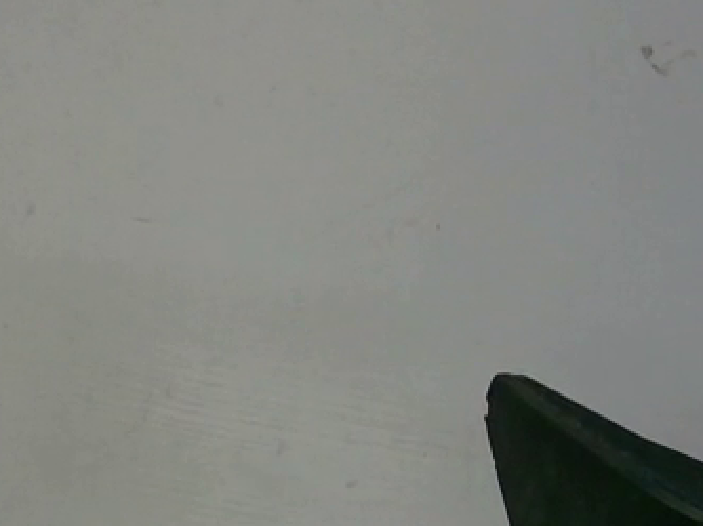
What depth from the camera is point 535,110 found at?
0.522 meters

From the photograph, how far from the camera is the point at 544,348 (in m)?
0.466

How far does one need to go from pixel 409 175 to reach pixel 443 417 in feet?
0.461

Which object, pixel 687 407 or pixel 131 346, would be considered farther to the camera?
pixel 687 407

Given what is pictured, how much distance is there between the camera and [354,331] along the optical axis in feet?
1.472

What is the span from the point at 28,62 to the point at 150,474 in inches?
9.91

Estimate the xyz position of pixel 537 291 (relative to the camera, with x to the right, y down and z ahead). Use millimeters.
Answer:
(102, 16, 477)

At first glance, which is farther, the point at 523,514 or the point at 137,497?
the point at 137,497

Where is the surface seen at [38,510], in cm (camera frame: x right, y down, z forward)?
(-15.1, 12.0, 38.6)

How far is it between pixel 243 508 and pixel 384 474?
7.4cm

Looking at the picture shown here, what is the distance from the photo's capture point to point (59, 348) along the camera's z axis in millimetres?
415

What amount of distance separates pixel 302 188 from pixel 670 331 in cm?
22.0

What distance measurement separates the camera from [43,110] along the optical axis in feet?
1.512

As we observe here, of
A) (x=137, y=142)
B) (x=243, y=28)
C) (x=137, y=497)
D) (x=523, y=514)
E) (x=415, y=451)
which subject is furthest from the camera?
(x=243, y=28)

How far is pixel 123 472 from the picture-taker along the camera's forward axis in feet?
1.311

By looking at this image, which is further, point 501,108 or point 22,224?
point 501,108

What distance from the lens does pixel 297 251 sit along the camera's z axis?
1.506ft

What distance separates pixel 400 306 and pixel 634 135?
7.47 inches

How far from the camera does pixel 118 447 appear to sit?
403 millimetres

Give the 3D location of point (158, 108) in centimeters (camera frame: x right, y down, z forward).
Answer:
(-11.3, -9.0, 47.5)

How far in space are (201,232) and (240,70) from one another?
0.109 meters

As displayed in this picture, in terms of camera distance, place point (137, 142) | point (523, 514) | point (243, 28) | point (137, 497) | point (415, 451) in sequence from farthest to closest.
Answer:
point (243, 28) → point (137, 142) → point (415, 451) → point (137, 497) → point (523, 514)

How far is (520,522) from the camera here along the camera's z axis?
0.449 ft
